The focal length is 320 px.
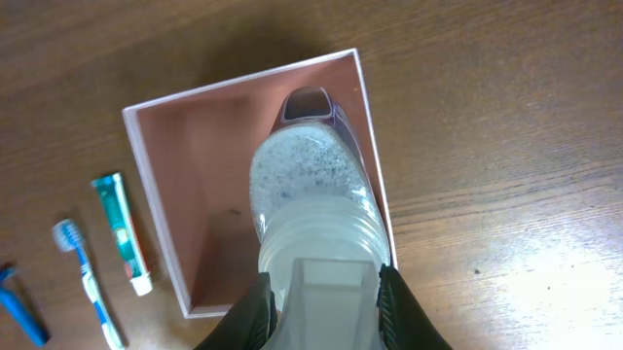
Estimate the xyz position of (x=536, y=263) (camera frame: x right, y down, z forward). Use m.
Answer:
(0.233, 0.092, 0.320)

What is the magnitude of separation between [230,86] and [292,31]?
10.8 cm

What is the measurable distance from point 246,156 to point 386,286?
0.28 m

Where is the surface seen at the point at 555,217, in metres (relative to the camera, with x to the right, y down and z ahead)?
(0.244, 0.043, 0.309)

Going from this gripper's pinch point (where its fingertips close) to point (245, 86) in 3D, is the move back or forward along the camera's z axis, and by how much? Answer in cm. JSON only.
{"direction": "forward", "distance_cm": 17.4}

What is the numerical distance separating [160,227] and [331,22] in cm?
24.8

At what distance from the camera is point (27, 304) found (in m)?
0.42

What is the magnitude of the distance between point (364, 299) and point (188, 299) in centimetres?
25.2

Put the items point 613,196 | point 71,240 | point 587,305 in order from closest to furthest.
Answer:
point 613,196
point 587,305
point 71,240

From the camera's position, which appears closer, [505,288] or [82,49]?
[505,288]

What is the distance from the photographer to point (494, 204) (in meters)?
0.32

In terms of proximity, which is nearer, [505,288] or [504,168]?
[504,168]

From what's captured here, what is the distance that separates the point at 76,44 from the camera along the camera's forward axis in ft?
1.15

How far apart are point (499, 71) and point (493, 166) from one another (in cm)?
9.1

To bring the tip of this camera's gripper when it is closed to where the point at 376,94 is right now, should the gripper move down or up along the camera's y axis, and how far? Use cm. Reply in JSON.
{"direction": "up", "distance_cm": 11.4}

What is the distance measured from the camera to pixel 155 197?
0.876 ft

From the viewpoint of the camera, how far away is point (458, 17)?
0.29 meters

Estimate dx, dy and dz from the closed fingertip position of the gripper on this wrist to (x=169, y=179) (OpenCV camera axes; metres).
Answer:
(-0.127, -0.030, 0.193)

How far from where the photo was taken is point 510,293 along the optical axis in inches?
12.95

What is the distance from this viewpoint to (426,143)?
31.5 cm

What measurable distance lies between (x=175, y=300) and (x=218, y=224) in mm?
122

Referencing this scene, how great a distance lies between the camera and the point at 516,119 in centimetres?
29.9

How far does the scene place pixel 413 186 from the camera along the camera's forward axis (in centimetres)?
32.4

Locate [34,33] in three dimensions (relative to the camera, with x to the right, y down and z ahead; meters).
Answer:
(-0.311, -0.160, 0.355)

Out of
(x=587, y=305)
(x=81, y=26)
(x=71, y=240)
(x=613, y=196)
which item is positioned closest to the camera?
(x=613, y=196)

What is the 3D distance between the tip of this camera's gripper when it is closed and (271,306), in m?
0.01

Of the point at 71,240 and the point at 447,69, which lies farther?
the point at 71,240
